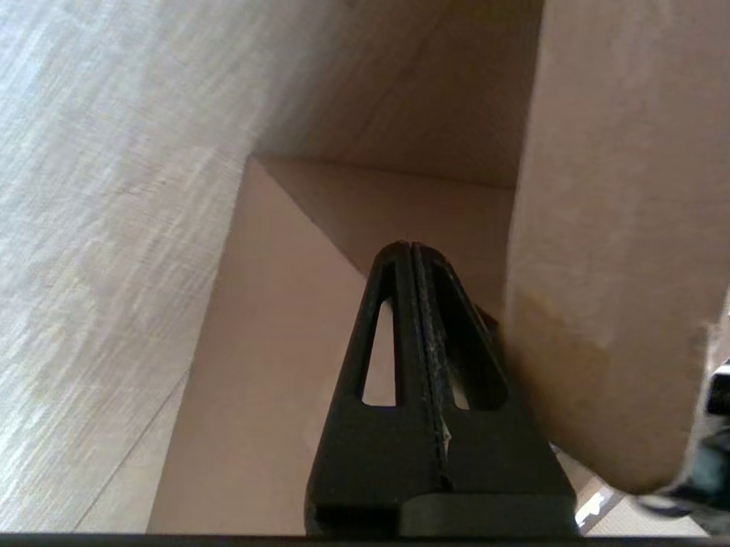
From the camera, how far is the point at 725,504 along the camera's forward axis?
1.161ft

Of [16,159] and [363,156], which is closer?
[16,159]

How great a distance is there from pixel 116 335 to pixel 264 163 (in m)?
0.084

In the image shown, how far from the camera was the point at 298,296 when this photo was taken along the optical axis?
160 millimetres

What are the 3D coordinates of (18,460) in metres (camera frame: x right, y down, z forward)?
(-0.134, 0.073, 0.189)

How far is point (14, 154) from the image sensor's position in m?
0.130

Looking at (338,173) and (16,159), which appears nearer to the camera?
(16,159)

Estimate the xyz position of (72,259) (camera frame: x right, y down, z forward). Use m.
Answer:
(-0.092, -0.004, 0.155)

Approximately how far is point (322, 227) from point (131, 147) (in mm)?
60

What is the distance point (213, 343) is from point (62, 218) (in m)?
0.074

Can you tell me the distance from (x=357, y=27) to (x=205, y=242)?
0.298ft

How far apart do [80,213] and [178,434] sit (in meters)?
0.121

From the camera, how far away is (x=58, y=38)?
121 millimetres

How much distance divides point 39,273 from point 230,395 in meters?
0.078

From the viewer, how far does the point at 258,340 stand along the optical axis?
6.92 inches

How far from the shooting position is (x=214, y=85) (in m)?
0.149

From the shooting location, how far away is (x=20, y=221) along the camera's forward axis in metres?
0.140

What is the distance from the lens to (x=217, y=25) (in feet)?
0.458

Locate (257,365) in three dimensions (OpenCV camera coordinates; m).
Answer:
(-0.039, 0.033, 0.177)

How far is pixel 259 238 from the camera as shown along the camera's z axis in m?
0.172
